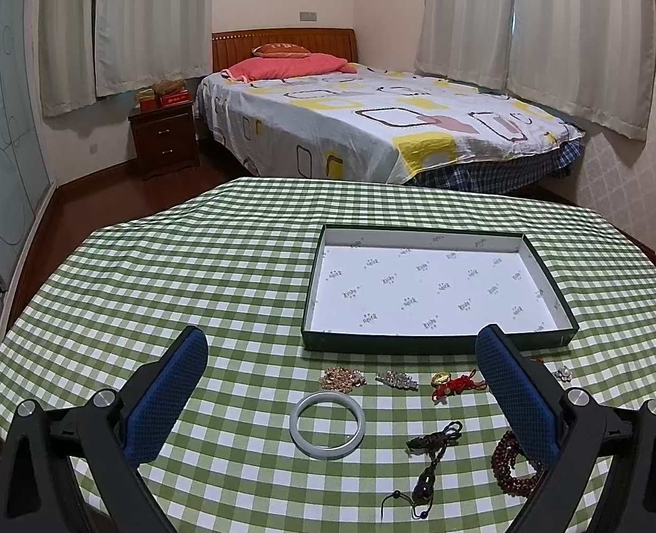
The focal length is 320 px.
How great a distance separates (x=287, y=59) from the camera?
1.94 metres

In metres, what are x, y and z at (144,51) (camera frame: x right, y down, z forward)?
(-1.308, -1.447, 1.617)

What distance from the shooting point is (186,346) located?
3.81 inches

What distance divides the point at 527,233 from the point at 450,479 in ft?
1.56

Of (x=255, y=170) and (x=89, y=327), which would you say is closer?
(x=89, y=327)

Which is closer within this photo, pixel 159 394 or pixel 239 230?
pixel 159 394

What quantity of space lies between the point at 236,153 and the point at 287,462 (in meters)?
1.66

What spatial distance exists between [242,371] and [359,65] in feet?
9.18

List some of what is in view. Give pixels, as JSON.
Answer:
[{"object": "pale bangle", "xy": [326, 427]}]

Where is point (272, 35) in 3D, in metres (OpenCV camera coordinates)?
(-0.475, -1.849, 2.111)

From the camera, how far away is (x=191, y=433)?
0.26 metres

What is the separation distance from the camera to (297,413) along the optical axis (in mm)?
285

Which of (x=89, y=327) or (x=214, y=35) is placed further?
(x=214, y=35)

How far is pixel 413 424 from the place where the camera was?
0.893 ft

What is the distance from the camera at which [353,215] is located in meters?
0.60

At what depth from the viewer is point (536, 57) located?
1.26 meters

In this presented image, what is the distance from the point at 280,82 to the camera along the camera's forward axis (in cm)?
163.7

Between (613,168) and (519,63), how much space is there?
2.701 feet
